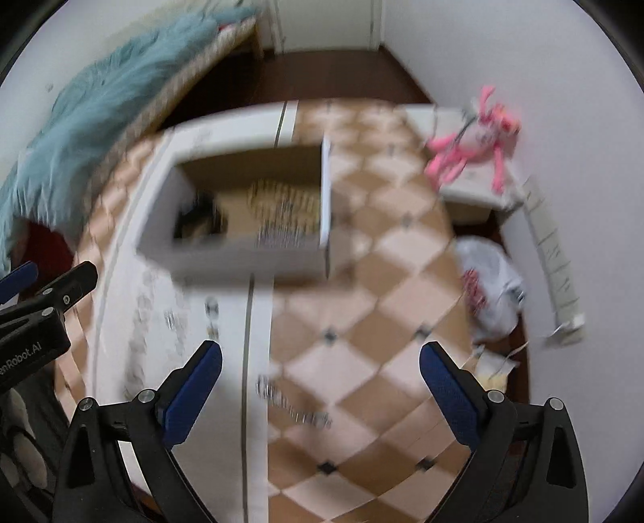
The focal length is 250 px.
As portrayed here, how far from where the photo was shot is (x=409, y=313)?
21.7 cm

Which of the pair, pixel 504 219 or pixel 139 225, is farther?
pixel 504 219

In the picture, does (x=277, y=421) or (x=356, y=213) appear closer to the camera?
(x=277, y=421)

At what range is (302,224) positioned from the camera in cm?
25.8

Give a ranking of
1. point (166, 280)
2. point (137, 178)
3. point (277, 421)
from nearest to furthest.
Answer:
1. point (277, 421)
2. point (166, 280)
3. point (137, 178)

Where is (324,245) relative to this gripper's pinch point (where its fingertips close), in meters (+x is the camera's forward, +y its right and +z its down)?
(0.044, 0.002, -0.056)

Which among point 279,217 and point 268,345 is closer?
point 268,345

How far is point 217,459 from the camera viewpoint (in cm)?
17.2

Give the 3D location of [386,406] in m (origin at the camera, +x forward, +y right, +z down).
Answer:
(0.185, 0.057, 0.113)

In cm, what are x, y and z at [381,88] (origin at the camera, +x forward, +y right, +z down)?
(116.2, 37.3, -111.9)

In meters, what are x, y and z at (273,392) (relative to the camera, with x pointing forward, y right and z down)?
(0.199, -0.041, 0.104)

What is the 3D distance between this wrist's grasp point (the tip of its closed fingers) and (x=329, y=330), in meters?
0.090

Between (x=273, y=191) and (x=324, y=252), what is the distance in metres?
0.134

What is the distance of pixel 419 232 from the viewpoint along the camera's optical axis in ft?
0.817

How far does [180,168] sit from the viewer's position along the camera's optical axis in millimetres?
239

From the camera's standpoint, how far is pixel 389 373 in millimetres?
197

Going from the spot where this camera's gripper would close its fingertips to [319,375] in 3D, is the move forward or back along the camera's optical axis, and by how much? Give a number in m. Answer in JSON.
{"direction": "forward", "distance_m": 0.074}

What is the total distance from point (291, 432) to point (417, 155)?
1.178 ft

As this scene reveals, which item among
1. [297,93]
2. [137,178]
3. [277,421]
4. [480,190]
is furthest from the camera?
[297,93]

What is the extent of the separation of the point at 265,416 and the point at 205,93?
1965mm

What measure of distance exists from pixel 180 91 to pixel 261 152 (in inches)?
31.83

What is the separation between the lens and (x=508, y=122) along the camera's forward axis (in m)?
0.421

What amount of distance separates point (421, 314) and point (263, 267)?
0.150m

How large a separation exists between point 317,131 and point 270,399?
348 millimetres

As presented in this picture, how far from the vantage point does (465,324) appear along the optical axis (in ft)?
0.674

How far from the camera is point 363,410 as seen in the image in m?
0.187

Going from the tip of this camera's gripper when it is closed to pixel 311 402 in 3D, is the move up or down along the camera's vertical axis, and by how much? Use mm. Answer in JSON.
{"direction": "down", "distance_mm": 74}
